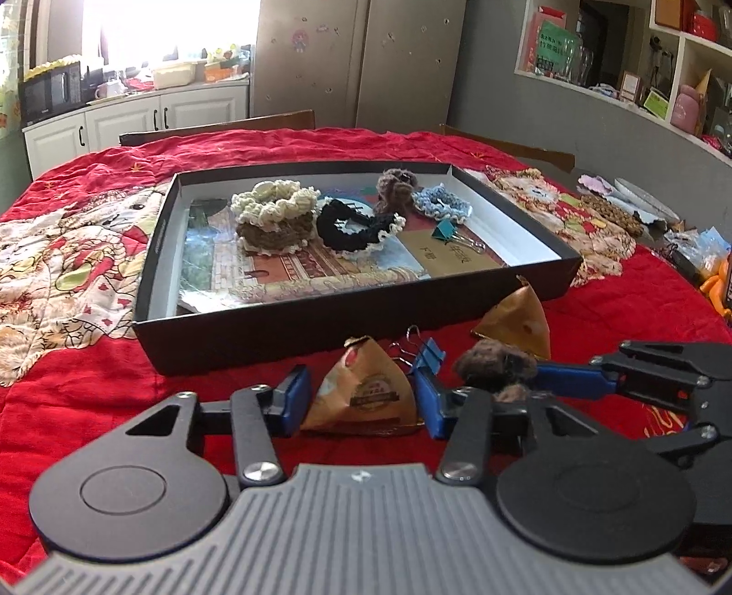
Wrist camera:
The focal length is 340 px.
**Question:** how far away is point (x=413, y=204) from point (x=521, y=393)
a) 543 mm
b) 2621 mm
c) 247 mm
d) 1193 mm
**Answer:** c

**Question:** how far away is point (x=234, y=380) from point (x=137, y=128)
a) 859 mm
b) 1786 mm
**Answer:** b

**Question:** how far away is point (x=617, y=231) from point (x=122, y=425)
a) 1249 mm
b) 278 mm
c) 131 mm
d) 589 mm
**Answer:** d

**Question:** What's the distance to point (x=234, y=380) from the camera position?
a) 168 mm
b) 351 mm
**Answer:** a

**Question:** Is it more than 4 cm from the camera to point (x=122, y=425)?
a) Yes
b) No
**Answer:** a

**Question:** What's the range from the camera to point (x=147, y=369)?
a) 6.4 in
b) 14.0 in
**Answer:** a

